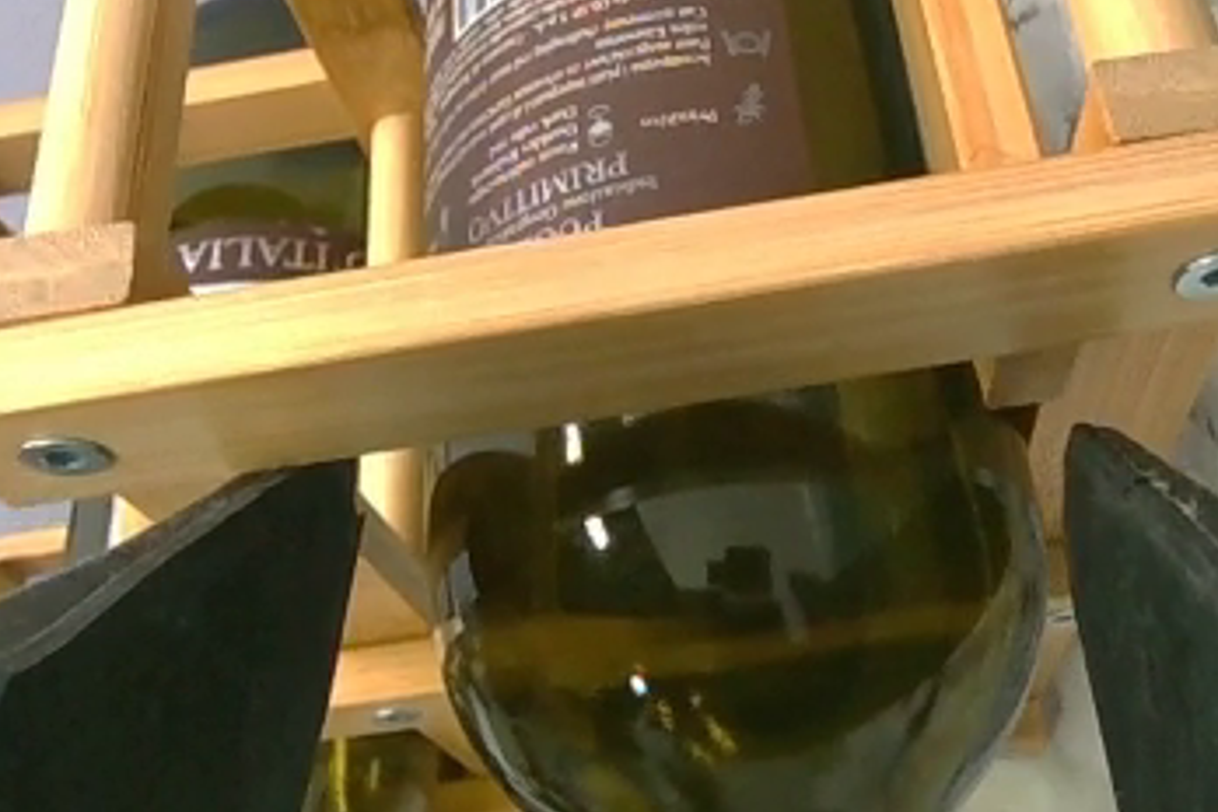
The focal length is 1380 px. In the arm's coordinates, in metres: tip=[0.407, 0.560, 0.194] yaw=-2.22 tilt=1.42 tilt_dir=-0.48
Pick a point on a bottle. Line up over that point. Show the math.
Bottle: pixel (743, 621)
Spot straight below the gripper: (705, 462)
Error right in the picture ≈ 0.003 m
Error up in the picture ≈ -0.018 m
Picture right, in the arm's axes = (cos(yaw), sin(yaw)) = (cos(-2.22), sin(-2.22)) = (-0.605, -0.797)
Picture up, in the arm's axes = (-sin(yaw), cos(yaw)) = (0.797, -0.605)
Move = error right * picture right + error up * picture up = 0.003 * (-0.605, -0.797) + (-0.018) * (0.797, -0.605) = (-0.016, 0.008) m
New position = tip + move = (0.407, 0.560) + (-0.016, 0.008) = (0.391, 0.568) m
Distance to move = sqrt((-0.016)^2 + 0.008^2) = 0.018 m
Lined up before the move (within 0.02 m)? 0.018 < 0.02, so yes
